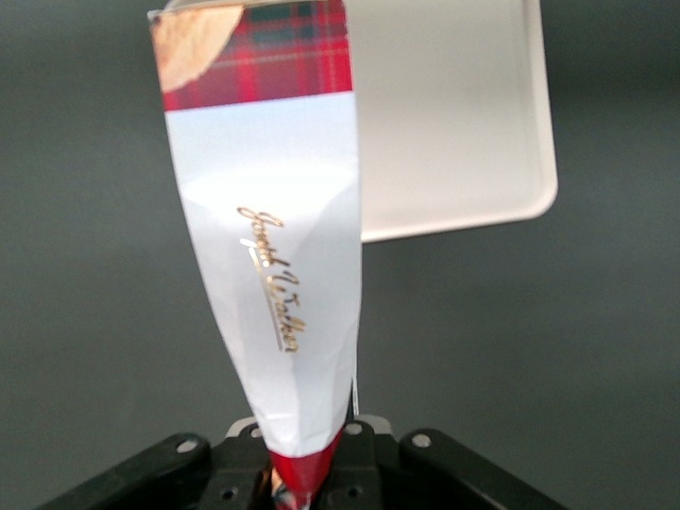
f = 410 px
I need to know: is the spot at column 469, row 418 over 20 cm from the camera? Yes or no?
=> yes
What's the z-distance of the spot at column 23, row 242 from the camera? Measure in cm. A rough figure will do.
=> 43 cm
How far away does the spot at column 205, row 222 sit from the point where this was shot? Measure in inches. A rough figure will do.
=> 3 in
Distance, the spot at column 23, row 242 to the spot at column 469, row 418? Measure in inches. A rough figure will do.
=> 20 in
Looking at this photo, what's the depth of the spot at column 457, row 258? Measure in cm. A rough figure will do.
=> 45 cm
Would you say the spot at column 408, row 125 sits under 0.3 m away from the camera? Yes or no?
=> no
